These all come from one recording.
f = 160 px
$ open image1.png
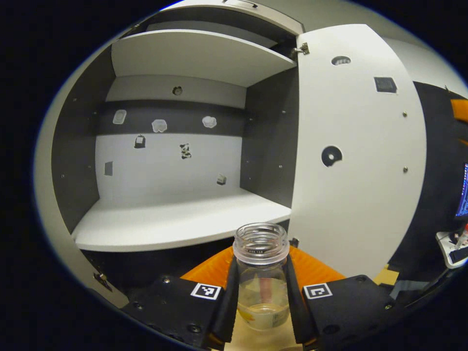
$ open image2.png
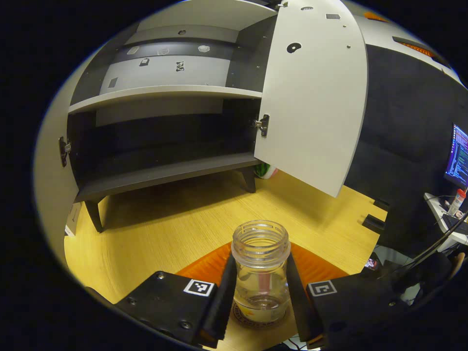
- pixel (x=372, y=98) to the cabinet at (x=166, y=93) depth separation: 398 mm.
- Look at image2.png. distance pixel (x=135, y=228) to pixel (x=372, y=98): 1468 mm.
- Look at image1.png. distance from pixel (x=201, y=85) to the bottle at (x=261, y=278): 530 mm.
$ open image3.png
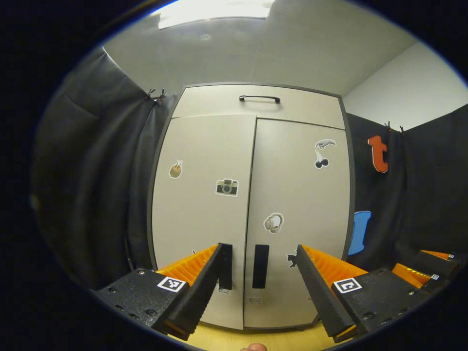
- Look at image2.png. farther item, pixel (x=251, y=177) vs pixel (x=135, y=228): Pixel (x=251, y=177).
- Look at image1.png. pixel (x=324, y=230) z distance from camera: 237 mm.
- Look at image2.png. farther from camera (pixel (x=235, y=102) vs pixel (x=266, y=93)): Pixel (x=235, y=102).
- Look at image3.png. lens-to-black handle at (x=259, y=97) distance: 386 mm.
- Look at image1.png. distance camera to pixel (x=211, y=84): 423 mm.
